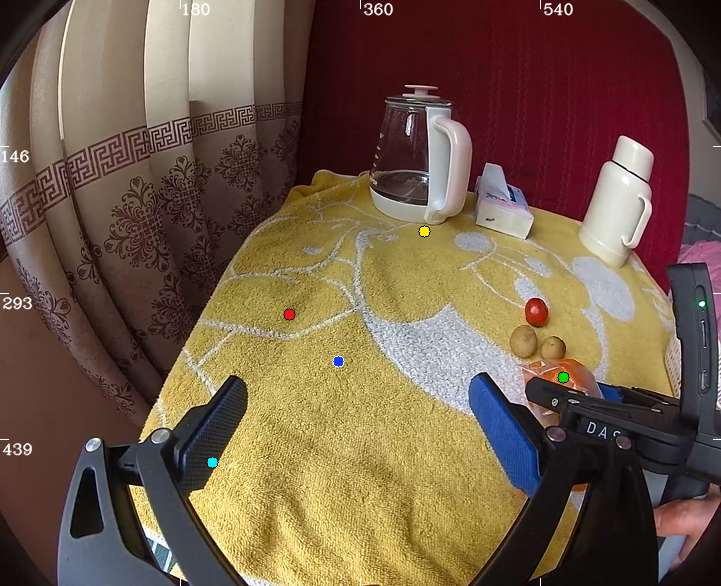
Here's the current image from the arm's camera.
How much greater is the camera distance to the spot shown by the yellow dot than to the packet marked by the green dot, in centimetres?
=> 22.3
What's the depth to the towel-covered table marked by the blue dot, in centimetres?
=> 21.6
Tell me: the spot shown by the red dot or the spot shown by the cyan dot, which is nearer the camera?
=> spot shown by the cyan dot
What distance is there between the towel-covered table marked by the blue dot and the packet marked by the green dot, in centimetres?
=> 17.6
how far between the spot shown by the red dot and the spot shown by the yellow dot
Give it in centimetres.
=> 22.9
